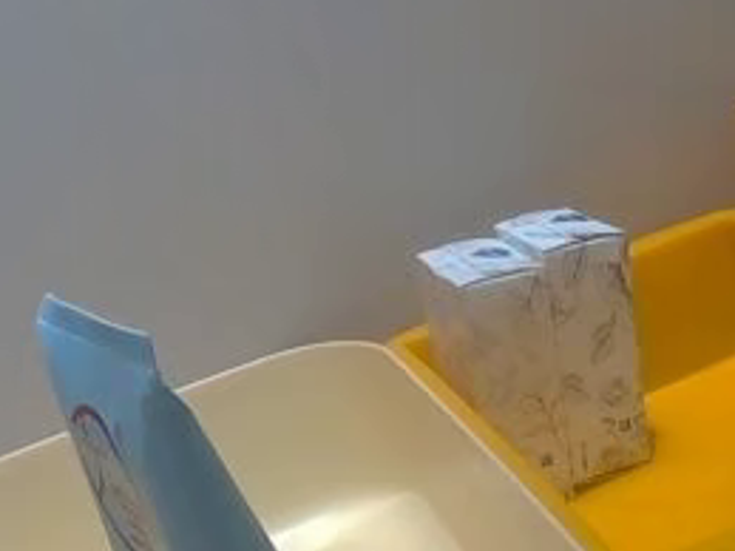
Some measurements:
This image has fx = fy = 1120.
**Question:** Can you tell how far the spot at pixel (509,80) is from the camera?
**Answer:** The depth is 0.486 meters.

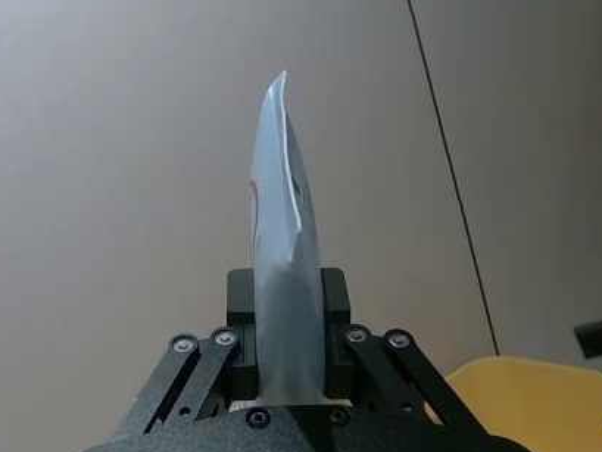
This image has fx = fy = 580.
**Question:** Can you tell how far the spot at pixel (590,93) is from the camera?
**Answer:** The depth is 0.768 meters.

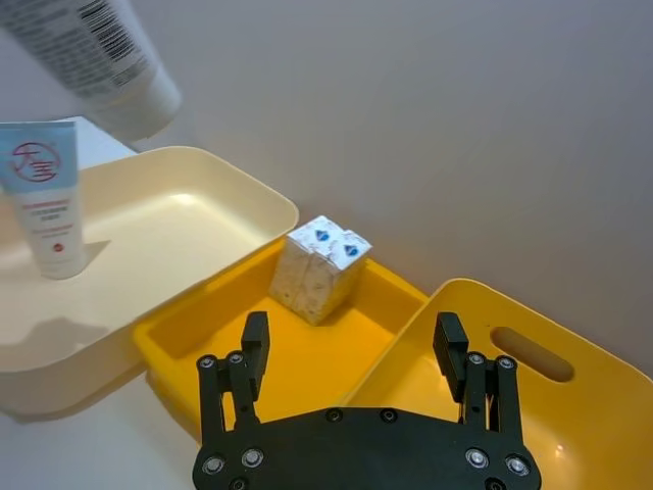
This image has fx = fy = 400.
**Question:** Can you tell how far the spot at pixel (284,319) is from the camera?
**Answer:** The depth is 0.458 meters.

